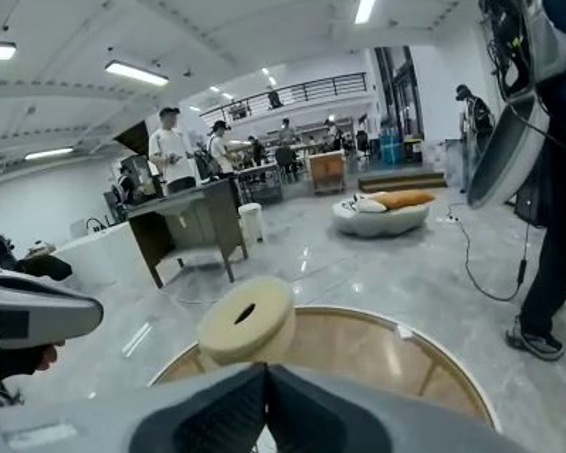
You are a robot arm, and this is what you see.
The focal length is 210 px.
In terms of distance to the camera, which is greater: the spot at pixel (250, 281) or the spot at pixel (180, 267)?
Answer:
the spot at pixel (180, 267)
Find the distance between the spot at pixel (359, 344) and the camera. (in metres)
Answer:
0.4 metres from the camera.
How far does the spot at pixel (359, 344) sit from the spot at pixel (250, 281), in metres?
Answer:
About 0.3 metres apart.
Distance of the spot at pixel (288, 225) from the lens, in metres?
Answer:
Maybe 2.8 metres.
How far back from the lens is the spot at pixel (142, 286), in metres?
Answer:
About 1.9 metres from the camera.
